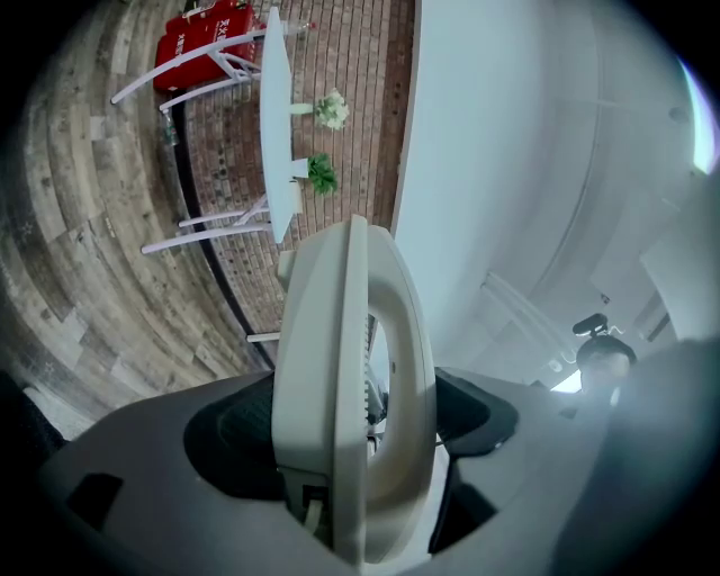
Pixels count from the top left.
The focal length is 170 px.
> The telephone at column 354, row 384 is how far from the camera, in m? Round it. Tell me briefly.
Measured from the camera, the telephone at column 354, row 384 is 0.07 meters away.
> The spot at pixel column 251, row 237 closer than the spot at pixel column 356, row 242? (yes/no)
no
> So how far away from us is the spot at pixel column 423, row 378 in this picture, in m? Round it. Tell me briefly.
In camera coordinates, the spot at pixel column 423, row 378 has a depth of 0.08 meters.
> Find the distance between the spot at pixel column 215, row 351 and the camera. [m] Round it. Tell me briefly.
Along the camera's viewing axis, the spot at pixel column 215, row 351 is 1.01 meters out.
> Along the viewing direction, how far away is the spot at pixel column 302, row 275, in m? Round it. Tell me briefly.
Looking through the camera, the spot at pixel column 302, row 275 is about 0.10 meters away.
